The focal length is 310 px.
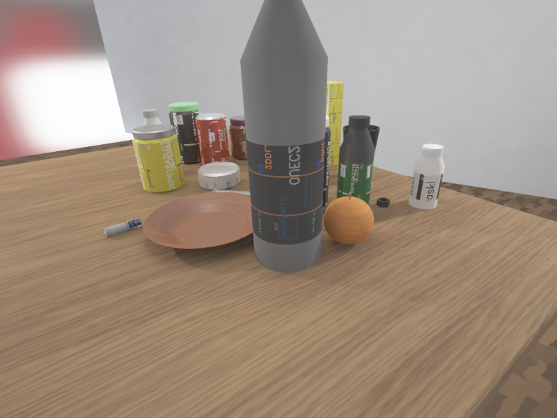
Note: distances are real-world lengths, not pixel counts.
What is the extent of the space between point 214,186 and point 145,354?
37.4 centimetres

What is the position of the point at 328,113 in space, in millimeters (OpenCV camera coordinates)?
(109, -207, 676)

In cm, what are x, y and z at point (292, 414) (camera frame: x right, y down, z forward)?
(1.0, 15.0, 22.8)

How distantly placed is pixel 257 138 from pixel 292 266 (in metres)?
0.16

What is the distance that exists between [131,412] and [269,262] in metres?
0.20

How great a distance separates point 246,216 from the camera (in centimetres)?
49.8

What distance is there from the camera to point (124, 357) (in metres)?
0.28

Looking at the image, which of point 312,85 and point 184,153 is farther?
point 184,153

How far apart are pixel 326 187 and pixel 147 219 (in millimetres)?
281

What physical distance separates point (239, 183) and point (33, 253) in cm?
35.6

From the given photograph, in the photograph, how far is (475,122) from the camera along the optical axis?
8.085 ft

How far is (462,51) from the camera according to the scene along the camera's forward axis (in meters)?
2.33

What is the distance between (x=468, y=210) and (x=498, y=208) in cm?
5.0

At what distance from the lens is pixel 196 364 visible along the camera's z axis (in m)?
0.27

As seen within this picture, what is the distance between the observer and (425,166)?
492 mm

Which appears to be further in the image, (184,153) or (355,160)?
(184,153)

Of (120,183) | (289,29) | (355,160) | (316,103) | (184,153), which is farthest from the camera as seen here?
(184,153)

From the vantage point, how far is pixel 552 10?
2008mm

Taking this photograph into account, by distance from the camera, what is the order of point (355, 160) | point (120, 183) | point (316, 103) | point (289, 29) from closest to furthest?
point (289, 29) < point (316, 103) < point (355, 160) < point (120, 183)

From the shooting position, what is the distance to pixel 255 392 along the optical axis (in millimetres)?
244

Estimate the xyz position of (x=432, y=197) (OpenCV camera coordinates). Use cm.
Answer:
(25.0, -1.9, 50.8)

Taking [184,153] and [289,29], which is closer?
[289,29]

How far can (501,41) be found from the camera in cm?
219.7
